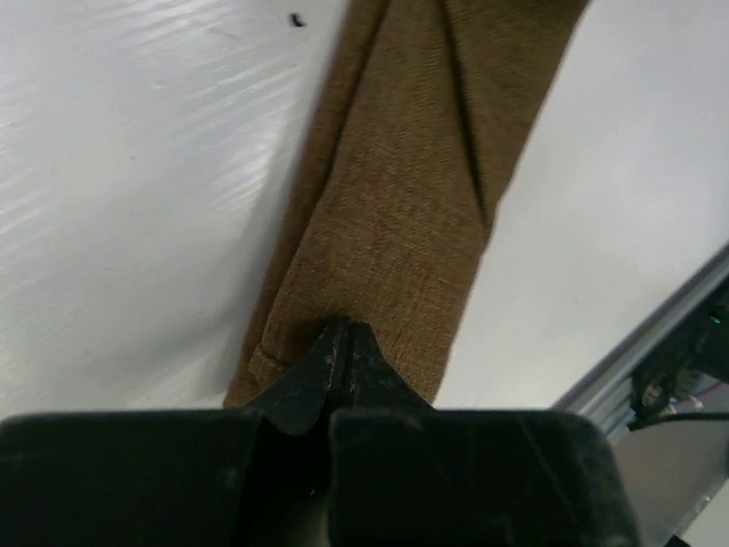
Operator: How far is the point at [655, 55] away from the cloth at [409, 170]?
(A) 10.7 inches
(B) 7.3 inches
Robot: (B) 7.3 inches
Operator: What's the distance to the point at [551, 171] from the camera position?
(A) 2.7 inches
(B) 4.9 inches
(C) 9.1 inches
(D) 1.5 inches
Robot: (C) 9.1 inches
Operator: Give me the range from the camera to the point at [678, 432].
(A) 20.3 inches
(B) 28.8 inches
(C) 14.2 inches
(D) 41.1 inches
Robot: (A) 20.3 inches
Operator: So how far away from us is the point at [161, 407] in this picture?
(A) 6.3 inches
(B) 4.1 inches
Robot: (A) 6.3 inches
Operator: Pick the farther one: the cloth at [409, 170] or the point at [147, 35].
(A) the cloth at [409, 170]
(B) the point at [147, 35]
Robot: (A) the cloth at [409, 170]
